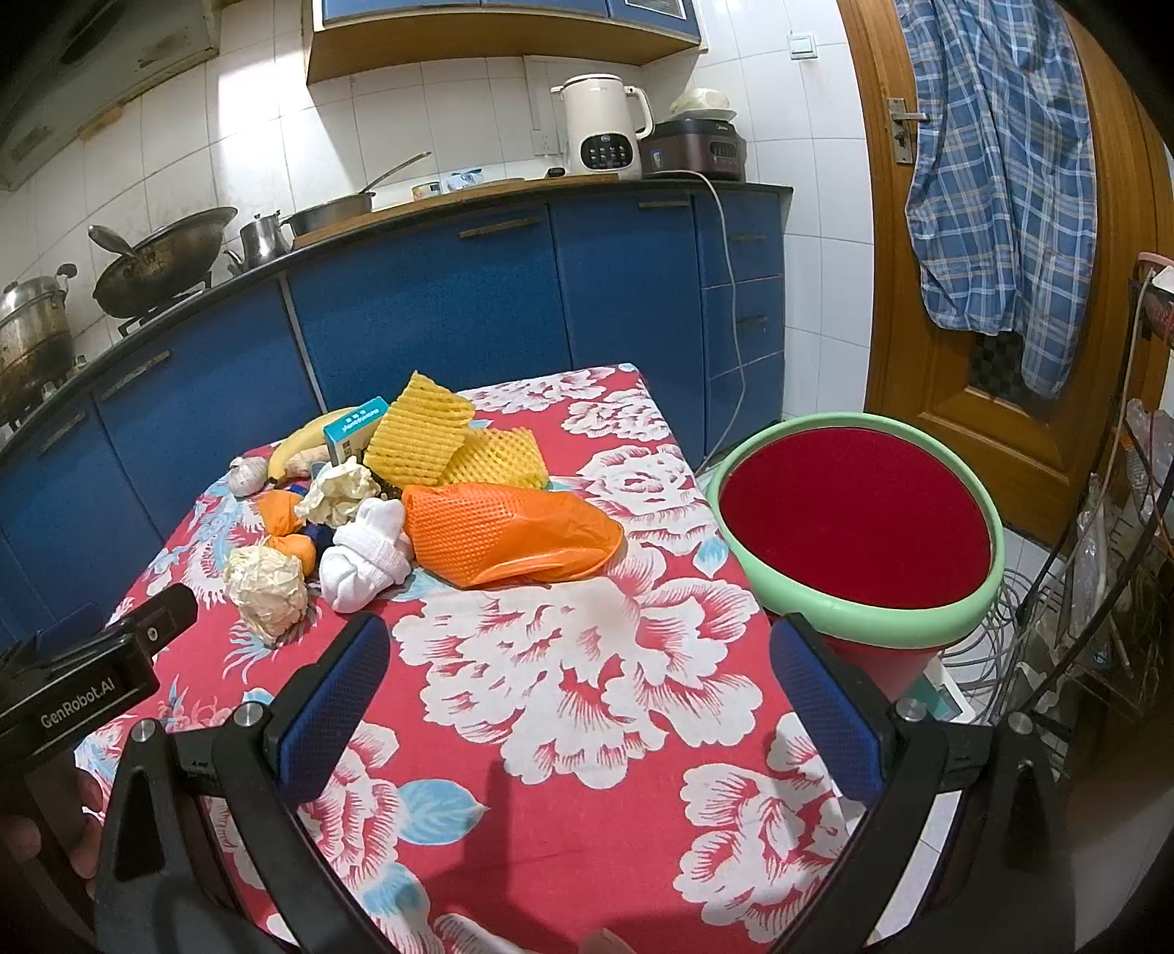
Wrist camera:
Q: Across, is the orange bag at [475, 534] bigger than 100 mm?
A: Nope.
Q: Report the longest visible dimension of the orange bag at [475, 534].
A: Approx. 121 mm.
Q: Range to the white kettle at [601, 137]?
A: Approx. 784 mm.
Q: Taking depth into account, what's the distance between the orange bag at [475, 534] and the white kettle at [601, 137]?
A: Approx. 975 mm.
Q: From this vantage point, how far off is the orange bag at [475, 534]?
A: Approx. 239 mm.
